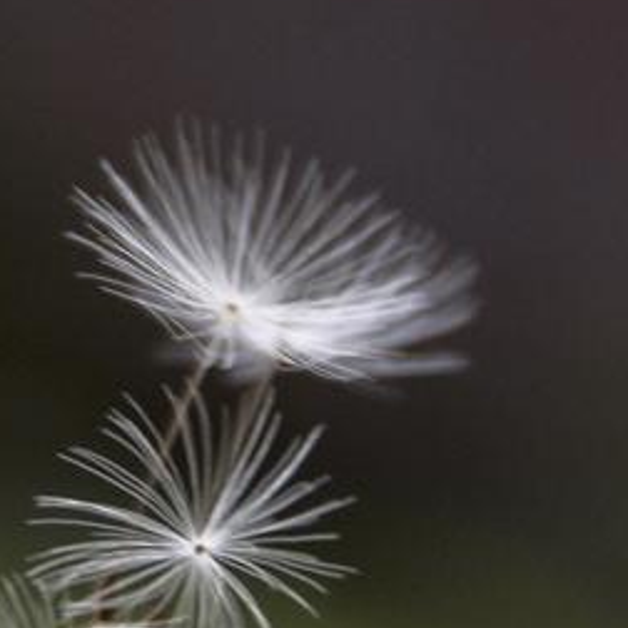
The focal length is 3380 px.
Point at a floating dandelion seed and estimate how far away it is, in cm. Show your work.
Pixel: (272, 262)
Endpoints: (78, 193), (462, 322)
Size in the image = √((462 − 78)² + (322 − 193)²) = 405 px
Real size ≈ 1.3 cm
Distance = focal length × real size / size in the image = 3380 × 1.3 / 405 = 10.8 cm
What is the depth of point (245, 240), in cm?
11.1
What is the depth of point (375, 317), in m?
0.11
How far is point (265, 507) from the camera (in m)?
0.10
